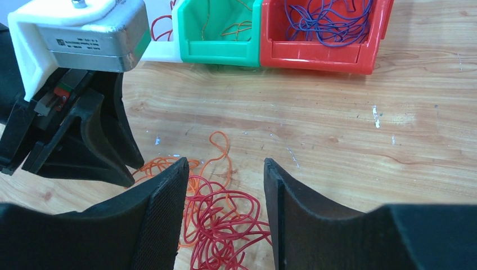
Q1. How far does the white plastic bin at pixel (163, 50) sit to either side of the jaws?
A1. 4.0 inches left

Q2. How far does the green plastic bin at pixel (211, 48) sit to either side of the jaws?
A2. 1.1 inches left

Q3. How far does the red plastic bin at pixel (304, 54) sit to either side of the jaws?
A3. 3.1 inches right

Q4. If we only count the gripper's forward direction, how far is the green plastic bin at pixel (211, 48) from the fingertips?
A4. 8.1 inches

